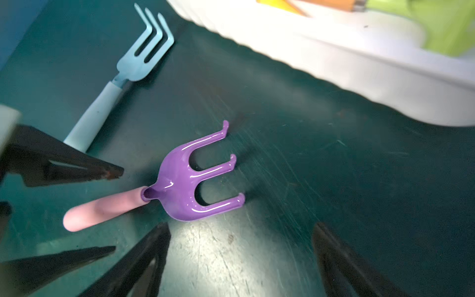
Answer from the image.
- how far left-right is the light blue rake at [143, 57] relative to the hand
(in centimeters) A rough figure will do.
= left: 14
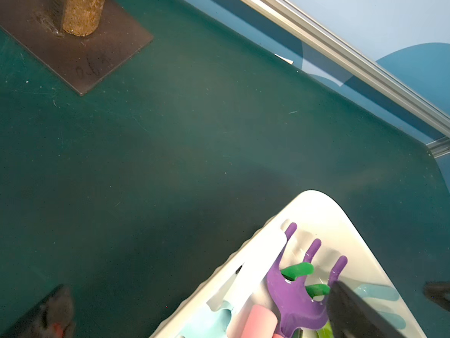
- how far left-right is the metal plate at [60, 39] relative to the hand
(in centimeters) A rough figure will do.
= left: 15
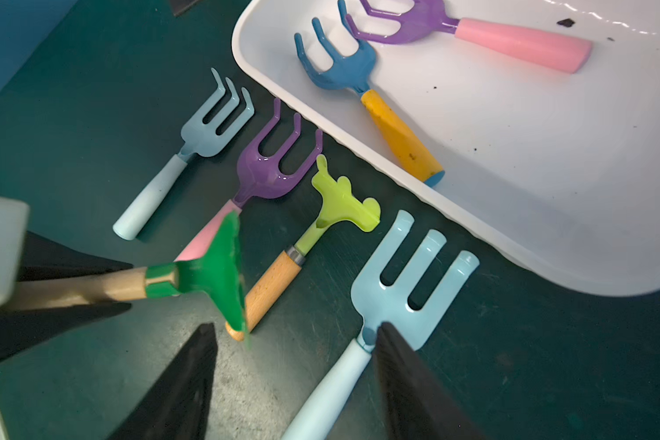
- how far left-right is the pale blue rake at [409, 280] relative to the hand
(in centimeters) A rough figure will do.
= right: 10
